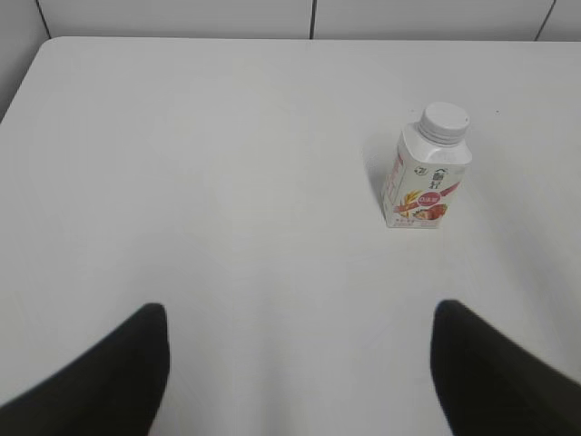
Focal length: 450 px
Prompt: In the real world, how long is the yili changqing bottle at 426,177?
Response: 12.5 cm

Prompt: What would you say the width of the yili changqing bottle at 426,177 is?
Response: 6.1 cm

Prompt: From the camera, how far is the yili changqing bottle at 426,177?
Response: 40.4 cm

